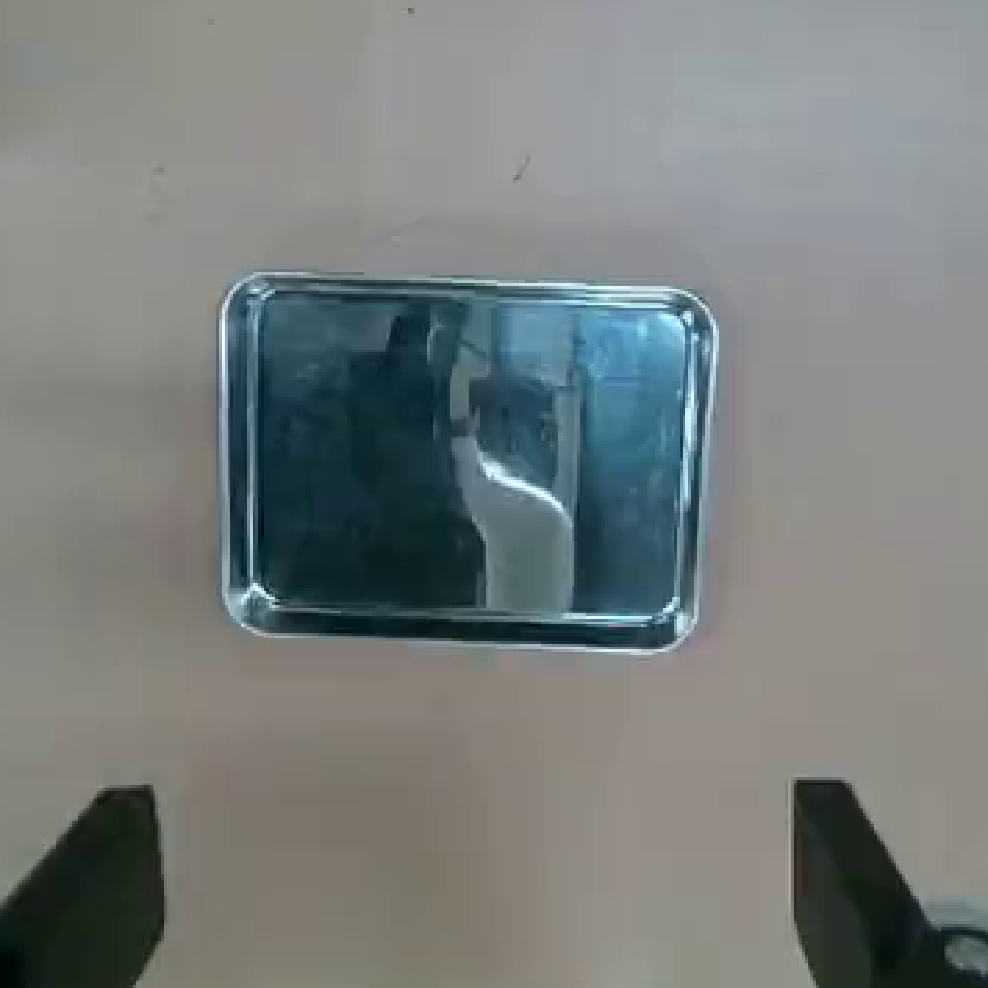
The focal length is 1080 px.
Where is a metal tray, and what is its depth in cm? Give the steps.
Position in the image: (464, 462)
Opposite edges: (223, 451), (703, 472)
Size in the image = √((703 - 223)² + (472 - 451)²) = 480 px
Actual size ≈ 26.6 cm
Depth = focal length · actual size / size in the image = 1080 · 26.6 / 480 = 59.9 cm
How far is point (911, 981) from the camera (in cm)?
9.3
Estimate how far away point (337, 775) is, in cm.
63.4
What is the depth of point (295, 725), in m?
0.629
